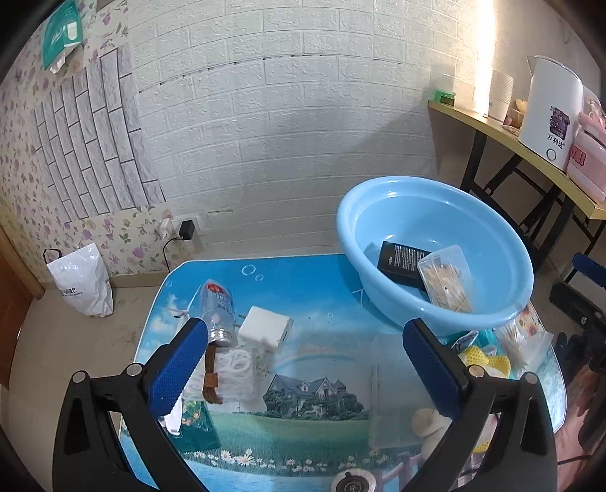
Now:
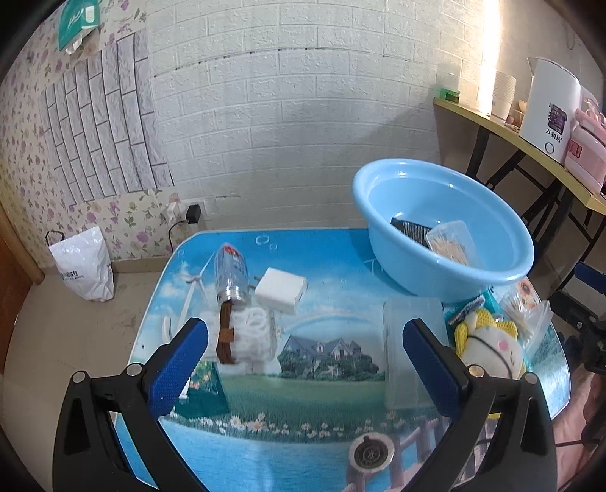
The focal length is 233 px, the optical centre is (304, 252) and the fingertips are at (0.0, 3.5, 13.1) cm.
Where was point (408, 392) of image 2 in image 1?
[391, 430]
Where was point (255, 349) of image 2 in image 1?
[240, 391]
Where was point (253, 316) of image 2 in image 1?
[237, 358]
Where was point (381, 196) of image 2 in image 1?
[369, 221]
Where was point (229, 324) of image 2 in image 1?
[213, 367]
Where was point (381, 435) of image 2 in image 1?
[363, 471]
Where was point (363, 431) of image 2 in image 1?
[346, 467]
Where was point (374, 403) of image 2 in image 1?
[357, 441]
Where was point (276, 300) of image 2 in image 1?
[260, 341]
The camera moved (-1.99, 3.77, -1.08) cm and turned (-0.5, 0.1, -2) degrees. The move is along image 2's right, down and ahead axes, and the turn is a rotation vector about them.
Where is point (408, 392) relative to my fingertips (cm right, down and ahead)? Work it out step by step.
Match in image 1: (391, 430)
Lens distortion: too large to triangulate
Depth: about 14.9 cm
Right of the camera: about 8.4 cm
Down from the camera: about 11.3 cm
From the fingertips = (right, down, depth) - fingertips = (8.4, 11.3, 14.9) - (0.0, 3.5, 13.1) = (8.4, 7.8, 1.8) cm
Between the fingers? no
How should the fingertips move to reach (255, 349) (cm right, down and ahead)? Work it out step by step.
Match in image 1: (240, 391)
Lens distortion: too large to triangulate
Depth: about 19.3 cm
Right of the camera: about -4.3 cm
Down from the camera: about 8.6 cm
From the fingertips = (right, down, depth) - fingertips = (-4.3, 8.6, 19.3) - (0.0, 3.5, 13.1) = (-4.3, 5.1, 6.2) cm
Between the fingers? no
